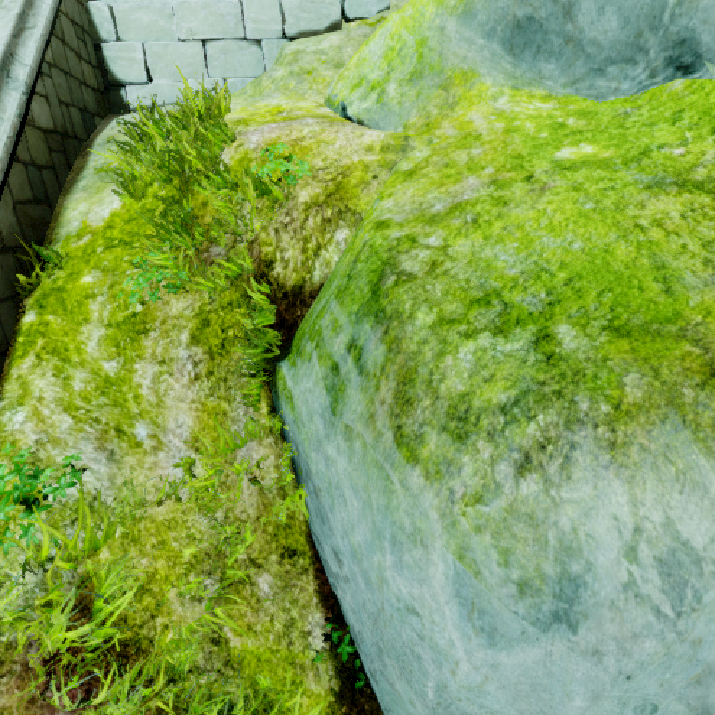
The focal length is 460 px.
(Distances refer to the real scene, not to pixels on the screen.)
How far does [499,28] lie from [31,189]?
4082mm

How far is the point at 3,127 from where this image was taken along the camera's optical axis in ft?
11.6

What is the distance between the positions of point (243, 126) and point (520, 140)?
2441 millimetres

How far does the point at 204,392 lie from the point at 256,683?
1711 mm

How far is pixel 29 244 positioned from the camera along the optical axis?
3550 mm

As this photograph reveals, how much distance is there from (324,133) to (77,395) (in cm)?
272

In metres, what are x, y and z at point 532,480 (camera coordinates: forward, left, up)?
(1.74, -0.66, -0.46)

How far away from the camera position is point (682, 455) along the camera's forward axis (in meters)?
1.62

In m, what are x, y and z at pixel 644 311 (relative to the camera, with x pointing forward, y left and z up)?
(1.94, -1.25, 0.20)

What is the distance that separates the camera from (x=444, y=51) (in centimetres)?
399

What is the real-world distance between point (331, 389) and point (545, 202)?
1.64 m

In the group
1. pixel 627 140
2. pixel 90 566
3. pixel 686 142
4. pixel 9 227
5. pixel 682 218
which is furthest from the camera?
pixel 9 227

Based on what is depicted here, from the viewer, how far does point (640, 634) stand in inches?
63.5

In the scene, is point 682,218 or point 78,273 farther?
point 78,273

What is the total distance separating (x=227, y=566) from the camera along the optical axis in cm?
283

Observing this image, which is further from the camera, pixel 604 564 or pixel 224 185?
pixel 224 185

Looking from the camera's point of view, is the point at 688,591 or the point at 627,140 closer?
the point at 688,591

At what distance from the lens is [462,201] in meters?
2.81

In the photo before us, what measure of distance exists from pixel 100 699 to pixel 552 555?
2.04 m

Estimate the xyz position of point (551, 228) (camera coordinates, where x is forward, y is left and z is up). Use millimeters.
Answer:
(2460, -1064, 708)

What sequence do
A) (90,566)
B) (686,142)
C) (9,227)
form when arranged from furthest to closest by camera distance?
1. (9,227)
2. (686,142)
3. (90,566)

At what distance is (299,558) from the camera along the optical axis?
2981mm

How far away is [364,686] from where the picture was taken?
2.72 metres
